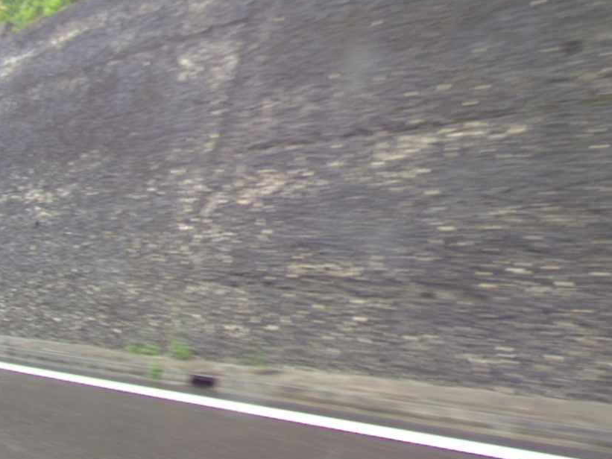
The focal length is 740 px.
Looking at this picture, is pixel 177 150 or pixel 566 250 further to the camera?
pixel 177 150

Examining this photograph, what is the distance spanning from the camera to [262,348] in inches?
364

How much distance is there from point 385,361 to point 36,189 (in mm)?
9421

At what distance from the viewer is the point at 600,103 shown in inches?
287

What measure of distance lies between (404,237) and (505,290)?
1.45 metres

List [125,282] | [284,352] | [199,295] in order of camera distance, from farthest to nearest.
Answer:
1. [125,282]
2. [199,295]
3. [284,352]

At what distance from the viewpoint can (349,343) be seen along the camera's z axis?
8412mm

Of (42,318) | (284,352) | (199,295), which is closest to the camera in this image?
(284,352)

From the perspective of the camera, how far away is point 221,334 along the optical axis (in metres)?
9.80

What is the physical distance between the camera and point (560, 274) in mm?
7095

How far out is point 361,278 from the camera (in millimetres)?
8586

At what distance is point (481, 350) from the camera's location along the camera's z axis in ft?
24.1

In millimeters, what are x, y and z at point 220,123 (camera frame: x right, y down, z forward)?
(-1285, -1547, 11222)

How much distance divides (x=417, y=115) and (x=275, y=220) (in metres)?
2.37

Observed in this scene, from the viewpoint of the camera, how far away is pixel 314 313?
8.91 m

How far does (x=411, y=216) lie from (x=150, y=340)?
4488mm

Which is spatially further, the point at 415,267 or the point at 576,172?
the point at 415,267

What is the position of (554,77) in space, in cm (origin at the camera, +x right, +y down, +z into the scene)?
(258, -153, 774)

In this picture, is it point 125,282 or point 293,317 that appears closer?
point 293,317

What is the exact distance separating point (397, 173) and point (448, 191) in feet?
2.38

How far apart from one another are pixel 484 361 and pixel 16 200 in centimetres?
1117

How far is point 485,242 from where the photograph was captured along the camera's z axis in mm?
7652

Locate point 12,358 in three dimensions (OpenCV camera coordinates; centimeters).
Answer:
(-475, 203, 1201)
